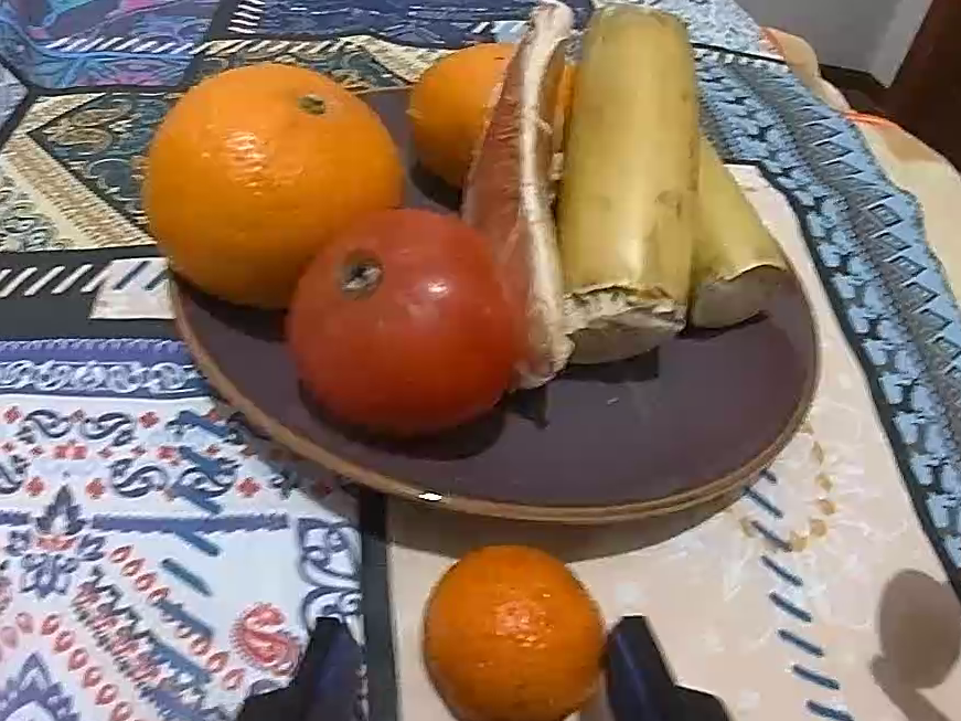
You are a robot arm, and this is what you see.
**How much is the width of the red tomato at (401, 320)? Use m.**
0.043 m.

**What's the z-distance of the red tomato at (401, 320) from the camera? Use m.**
0.123 m.

